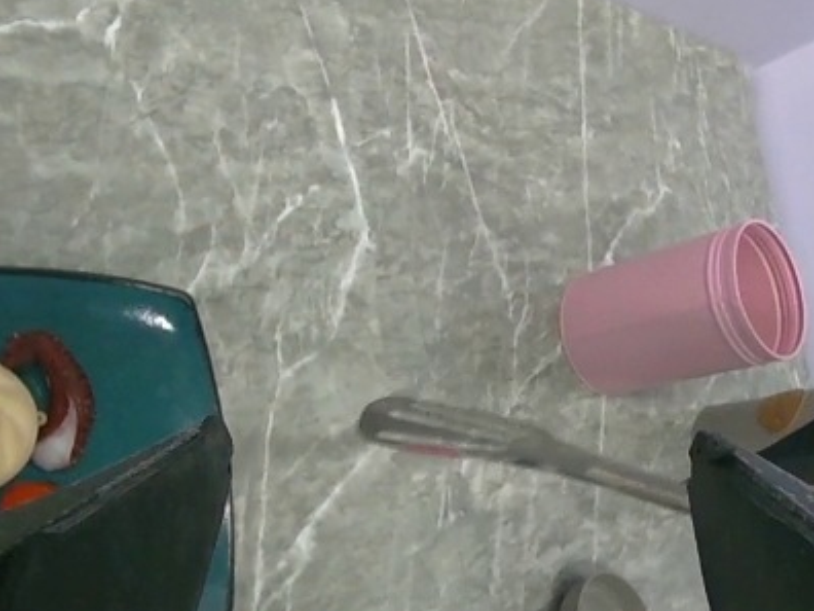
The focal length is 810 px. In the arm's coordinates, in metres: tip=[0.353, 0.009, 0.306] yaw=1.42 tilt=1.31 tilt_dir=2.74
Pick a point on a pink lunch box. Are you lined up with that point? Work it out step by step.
Pink lunch box: pixel (681, 309)
Where the gripper would land if lowered vertically: (23, 543)
Error right in the picture ~ 0.363 m
Error up in the picture ~ 0.181 m
Picture right, in the arm's axes = (cos(yaw), sin(yaw)) = (cos(1.42), sin(1.42)) = (0.150, 0.989)
Picture up, in the arm's axes = (-sin(yaw), cos(yaw)) = (-0.989, 0.150)
Move = error right * picture right + error up * picture up = 0.363 * (0.150, 0.989) + 0.181 * (-0.989, 0.150) = (-0.125, 0.386) m
New position = tip + move = (0.353, 0.009) + (-0.125, 0.386) = (0.228, 0.395) m
Length of the move = sqrt((-0.125)**2 + 0.386**2) = 0.406 m
Lined up (within 0.02 m)? 0.406 >= 0.02, so no
